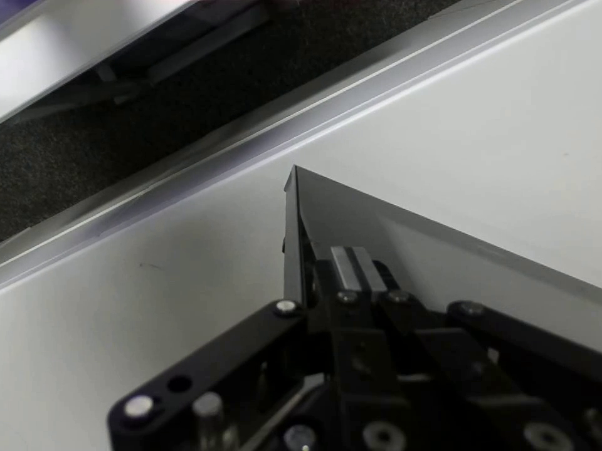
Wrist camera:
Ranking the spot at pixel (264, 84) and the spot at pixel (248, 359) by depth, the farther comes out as the spot at pixel (264, 84).
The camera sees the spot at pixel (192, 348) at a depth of 17.7 inches.
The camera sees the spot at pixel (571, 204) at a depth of 15.9 inches.
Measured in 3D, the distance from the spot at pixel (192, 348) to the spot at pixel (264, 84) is 36.6 inches.
